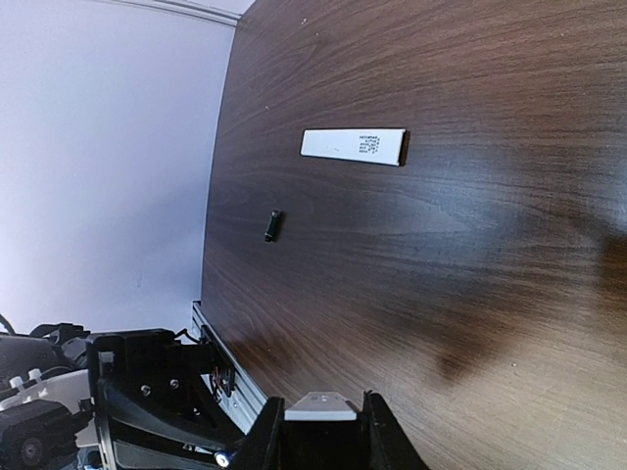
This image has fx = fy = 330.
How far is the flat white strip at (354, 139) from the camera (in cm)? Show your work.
Physical size ≈ 3.1 cm
Edges: (354, 128), (354, 161)
Size in the image = 161 − 128 = 33 px
Distance from the camera = focal length × physical size / size in the image = 330 × 3.1 / 33 = 31.0 cm
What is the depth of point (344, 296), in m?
0.299
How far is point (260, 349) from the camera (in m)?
0.449
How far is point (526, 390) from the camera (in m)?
0.151
